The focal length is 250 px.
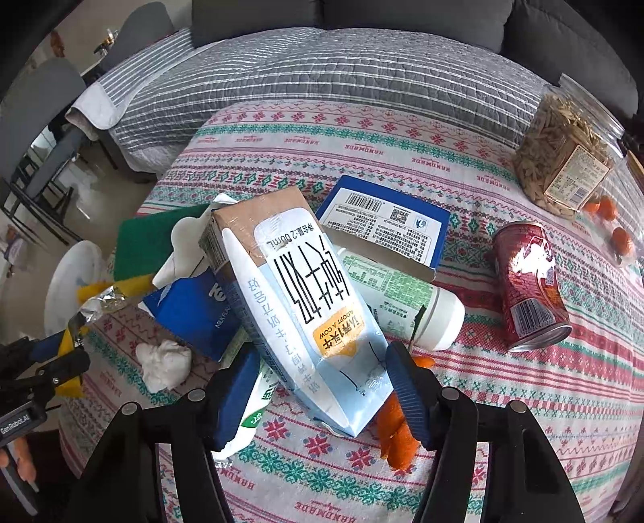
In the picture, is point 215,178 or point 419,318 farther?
point 215,178

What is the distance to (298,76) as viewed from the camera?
0.276 meters

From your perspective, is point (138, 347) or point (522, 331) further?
point (138, 347)

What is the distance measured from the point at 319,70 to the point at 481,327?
15.04 inches

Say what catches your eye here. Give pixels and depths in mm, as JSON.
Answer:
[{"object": "tablecloth", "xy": [403, 153], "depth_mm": 222}, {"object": "red can", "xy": [531, 288], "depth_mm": 121}]

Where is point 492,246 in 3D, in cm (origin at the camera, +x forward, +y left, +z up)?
(16.8, -13.8, 3.0)

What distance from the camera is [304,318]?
0.333ft

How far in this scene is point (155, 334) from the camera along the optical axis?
16.9 cm

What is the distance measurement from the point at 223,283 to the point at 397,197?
0.438 ft

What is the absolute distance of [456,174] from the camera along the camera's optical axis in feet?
0.674

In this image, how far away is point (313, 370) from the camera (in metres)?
0.101

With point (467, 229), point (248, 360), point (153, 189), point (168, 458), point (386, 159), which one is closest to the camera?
point (248, 360)

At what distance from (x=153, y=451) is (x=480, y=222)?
10.02 inches

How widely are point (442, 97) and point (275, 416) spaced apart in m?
0.384

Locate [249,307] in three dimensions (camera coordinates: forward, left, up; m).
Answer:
(0.094, 0.029, -0.010)

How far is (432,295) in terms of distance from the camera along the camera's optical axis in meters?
0.128

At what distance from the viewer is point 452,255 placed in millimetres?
173

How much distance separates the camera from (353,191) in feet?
0.569
